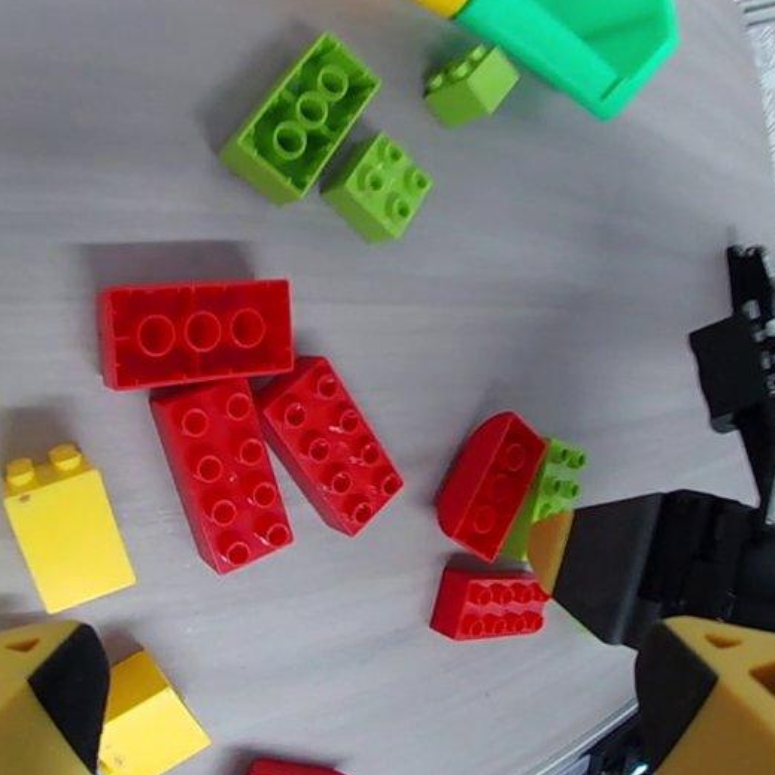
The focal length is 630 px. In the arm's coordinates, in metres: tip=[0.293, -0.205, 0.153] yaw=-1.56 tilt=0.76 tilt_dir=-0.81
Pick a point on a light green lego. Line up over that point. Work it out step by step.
Light green lego: pixel (379, 190)
Going straight down, the gripper lands at: (123, 516)
Gap right in the image ≈ 0.089 m
Gap up in the image ≈ 0.122 m
Image right, in the arm's axes = (cos(yaw), sin(yaw)) = (cos(-1.56), sin(-1.56)) = (0.011, -1.000)
Image up, in the arm's axes = (-sin(yaw), cos(yaw)) = (1.000, 0.011)
Move = gap right × image right + gap up × image up = 0.089 × (0.011, -1.000) + 0.122 × (1.000, 0.011) = (0.123, -0.088) m
New position = tip + move = (0.293, -0.205) + (0.123, -0.088) = (0.416, -0.293) m
Distance to move = √(0.123² + (-0.088)²) = 0.151 m
Lined up before the move (within 0.02 m)? 0.151 ≥ 0.02, so no
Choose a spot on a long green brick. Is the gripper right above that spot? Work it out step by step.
Long green brick: pixel (280, 151)
Going straight down, the gripper lands at: (123, 516)
Gap right in the image ≈ 0.046 m
Gap up in the image ≈ 0.130 m
Image right, in the arm's axes = (cos(yaw), sin(yaw)) = (cos(-1.56), sin(-1.56)) = (0.011, -1.000)
Image up, in the arm's axes = (-sin(yaw), cos(yaw)) = (1.000, 0.011)
Move = gap right × image right + gap up × image up = 0.046 × (0.011, -1.000) + 0.130 × (1.000, 0.011) = (0.131, -0.045) m
New position = tip + move = (0.293, -0.205) + (0.131, -0.045) = (0.424, -0.250) m
Distance to move = √(0.131² + (-0.045)²) = 0.139 m
Lined up (within 0.02 m)? 0.139 ≥ 0.02, so no
